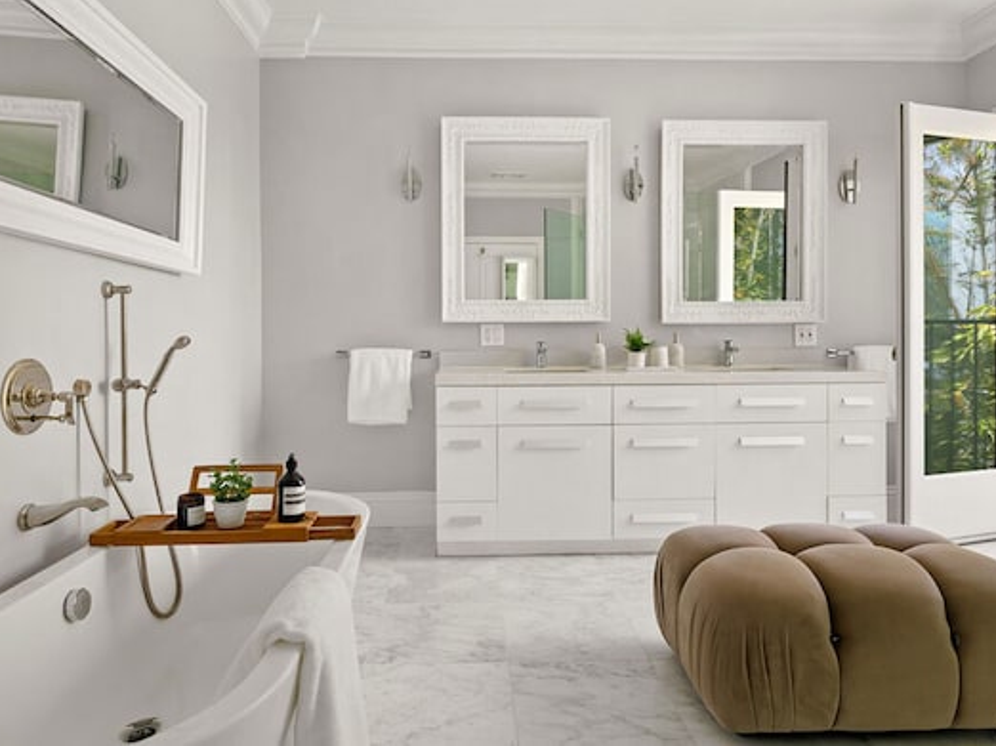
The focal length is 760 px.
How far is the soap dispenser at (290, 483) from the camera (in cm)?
199.7
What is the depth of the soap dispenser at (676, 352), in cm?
385.4
